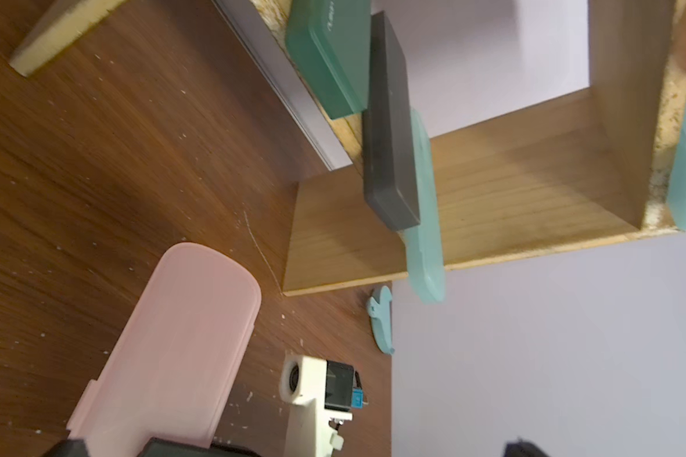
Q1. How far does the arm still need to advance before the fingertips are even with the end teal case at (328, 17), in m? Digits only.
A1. 0.209

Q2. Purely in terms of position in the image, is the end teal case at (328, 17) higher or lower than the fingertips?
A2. Higher.

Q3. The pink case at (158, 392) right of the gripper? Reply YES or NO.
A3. NO.

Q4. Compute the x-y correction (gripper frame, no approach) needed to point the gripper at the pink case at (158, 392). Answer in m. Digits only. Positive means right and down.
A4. [-0.092, 0.106]

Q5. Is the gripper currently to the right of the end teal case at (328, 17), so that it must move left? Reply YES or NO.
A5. NO.

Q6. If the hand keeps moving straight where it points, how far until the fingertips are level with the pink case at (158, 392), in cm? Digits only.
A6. 11.1

